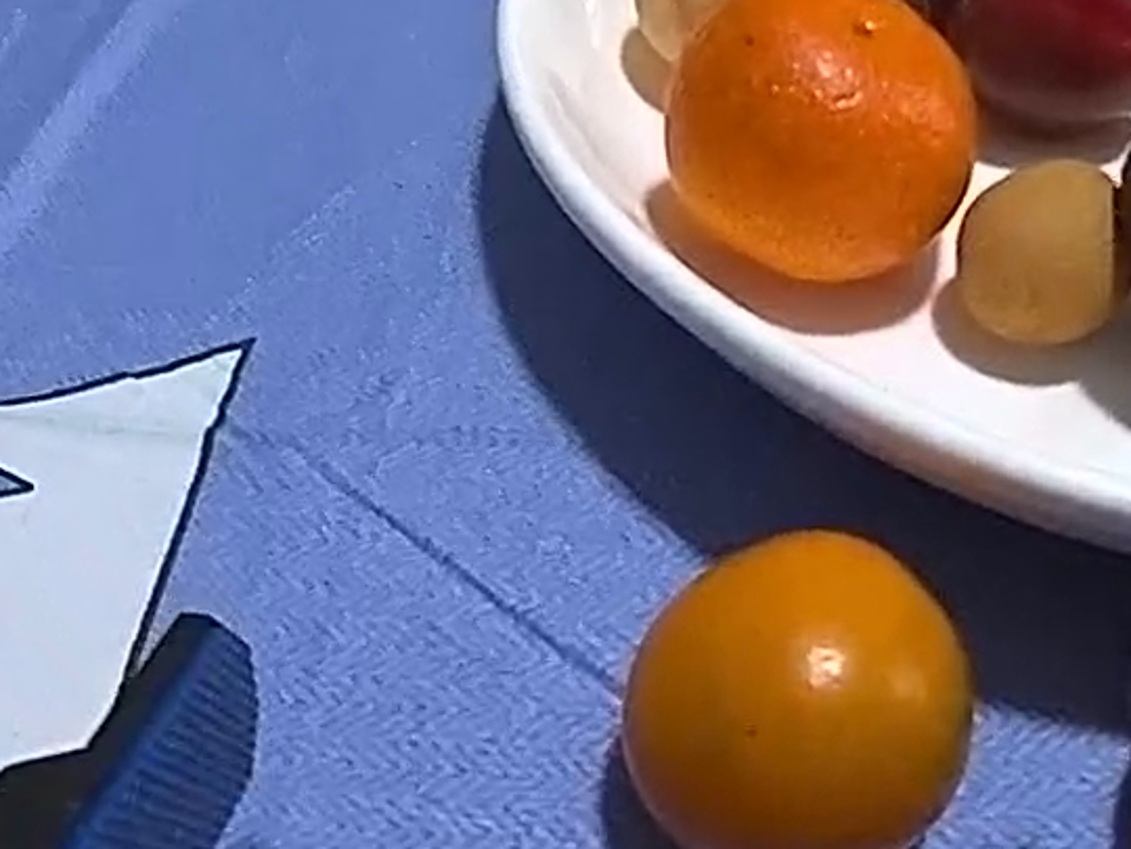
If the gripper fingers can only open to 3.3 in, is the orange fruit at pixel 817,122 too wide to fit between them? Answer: No.
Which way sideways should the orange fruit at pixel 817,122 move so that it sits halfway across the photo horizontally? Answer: Left.
